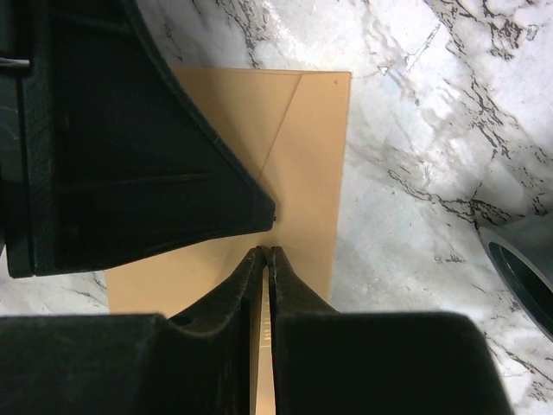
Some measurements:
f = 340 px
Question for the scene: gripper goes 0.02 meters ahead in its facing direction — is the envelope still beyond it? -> Yep.
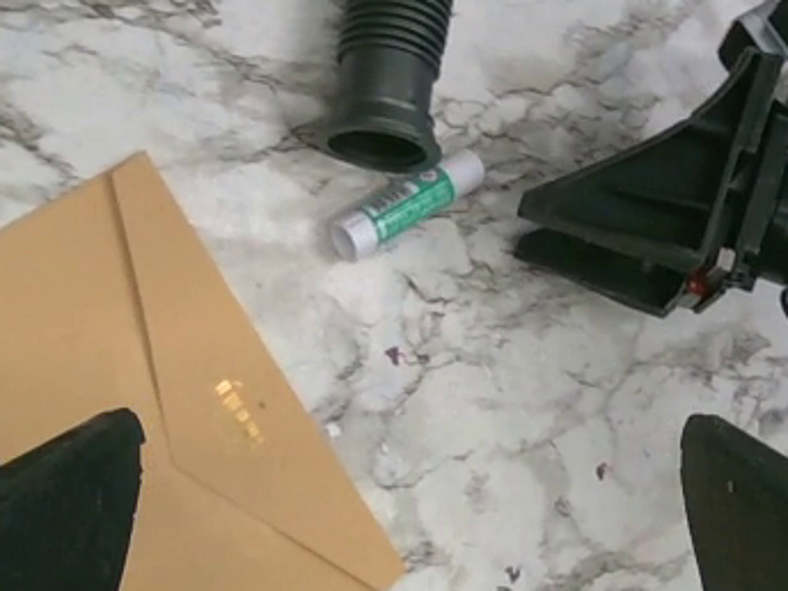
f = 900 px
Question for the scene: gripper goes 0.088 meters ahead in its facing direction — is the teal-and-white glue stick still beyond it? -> Yep.
